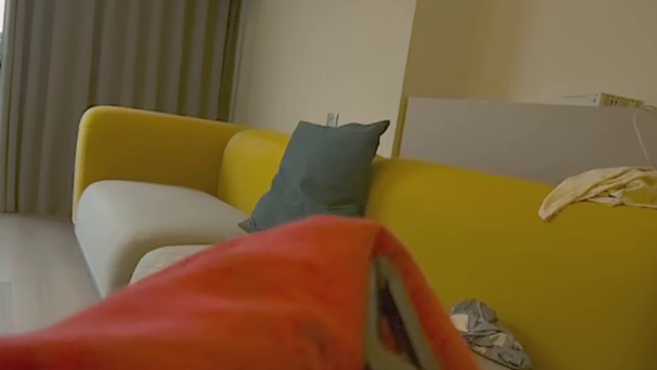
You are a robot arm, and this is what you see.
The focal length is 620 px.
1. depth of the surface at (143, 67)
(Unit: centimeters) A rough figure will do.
345 centimeters
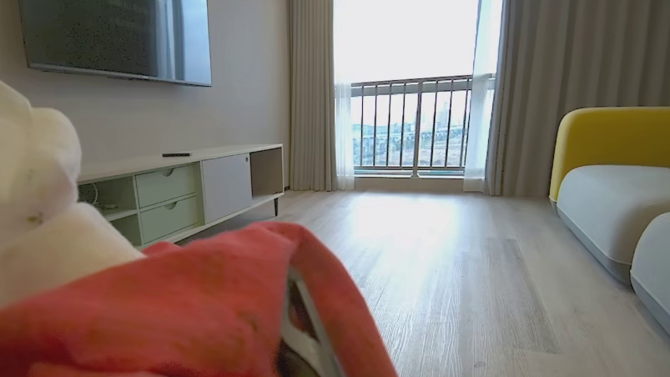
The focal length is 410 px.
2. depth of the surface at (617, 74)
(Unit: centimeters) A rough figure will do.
312 centimeters
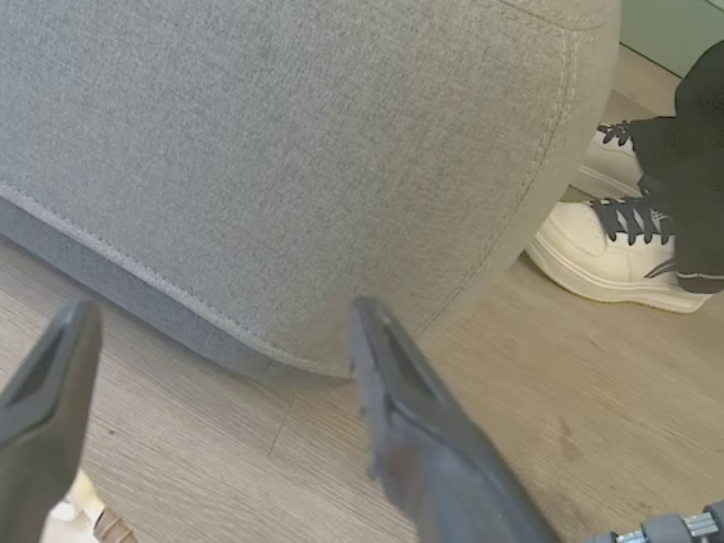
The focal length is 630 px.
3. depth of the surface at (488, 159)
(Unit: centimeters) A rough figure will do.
29 centimeters
